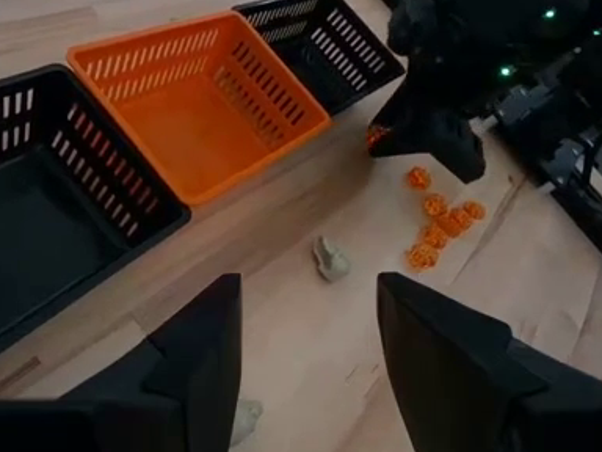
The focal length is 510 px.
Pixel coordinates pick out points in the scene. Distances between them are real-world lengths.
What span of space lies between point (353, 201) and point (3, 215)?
26.8cm

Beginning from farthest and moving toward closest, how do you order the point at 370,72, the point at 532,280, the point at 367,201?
the point at 532,280
the point at 370,72
the point at 367,201

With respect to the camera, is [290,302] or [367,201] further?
[367,201]

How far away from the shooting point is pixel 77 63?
0.268 metres

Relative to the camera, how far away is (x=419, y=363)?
0.279ft

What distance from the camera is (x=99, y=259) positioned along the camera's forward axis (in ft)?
0.930

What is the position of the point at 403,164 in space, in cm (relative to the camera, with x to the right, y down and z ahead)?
(10.1, -6.2, 50.8)

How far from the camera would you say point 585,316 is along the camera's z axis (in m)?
0.559

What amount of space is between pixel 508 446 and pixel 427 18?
14.00 inches

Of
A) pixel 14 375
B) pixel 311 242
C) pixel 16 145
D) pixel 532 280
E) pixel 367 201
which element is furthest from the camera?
pixel 532 280

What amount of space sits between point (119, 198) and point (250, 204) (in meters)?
0.107

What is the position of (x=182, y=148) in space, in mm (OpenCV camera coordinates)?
(-84, -55, 355)

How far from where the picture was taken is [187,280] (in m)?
0.311

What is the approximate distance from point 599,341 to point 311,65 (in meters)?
0.415

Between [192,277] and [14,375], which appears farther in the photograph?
[192,277]

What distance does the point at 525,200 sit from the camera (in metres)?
0.611

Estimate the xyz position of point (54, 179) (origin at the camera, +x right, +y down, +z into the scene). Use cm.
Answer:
(-14.6, -2.7, 29.0)

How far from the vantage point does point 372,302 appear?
391 millimetres

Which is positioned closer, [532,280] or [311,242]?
[311,242]

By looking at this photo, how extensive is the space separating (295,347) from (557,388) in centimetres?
27.8

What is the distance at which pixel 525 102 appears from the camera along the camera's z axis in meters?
0.647

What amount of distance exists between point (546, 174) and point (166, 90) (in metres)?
0.489

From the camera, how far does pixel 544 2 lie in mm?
295
